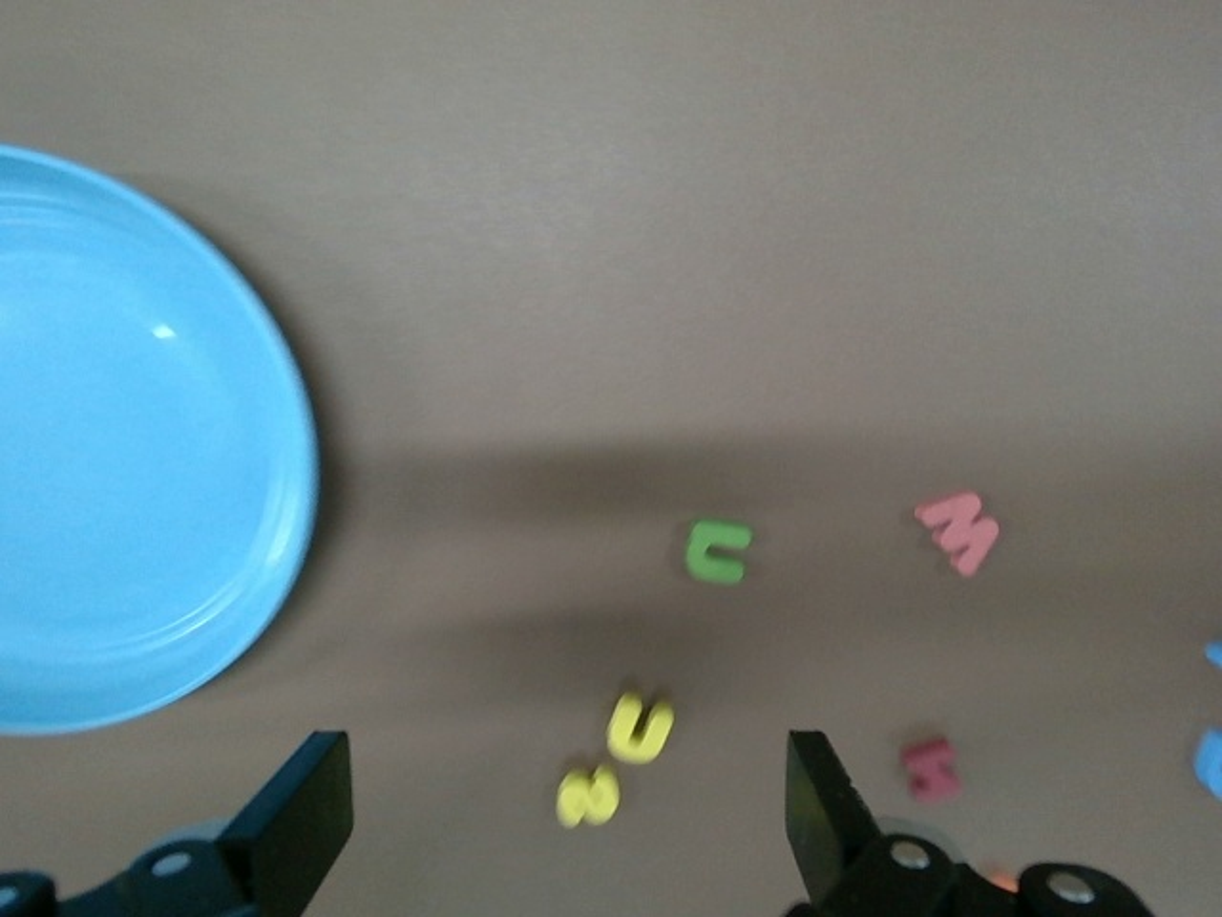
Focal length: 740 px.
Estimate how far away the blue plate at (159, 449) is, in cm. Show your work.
True size: about 17.3 cm
Edge pixels: (158, 207), (158, 707)
Apparent size = 707 - 207 = 500 px
Distance from the camera = focal length * true size / apparent size = 740 * 17.3 / 500 = 25.6 cm
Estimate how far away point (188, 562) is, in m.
0.274
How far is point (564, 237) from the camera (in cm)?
27.6
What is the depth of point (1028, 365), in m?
0.302
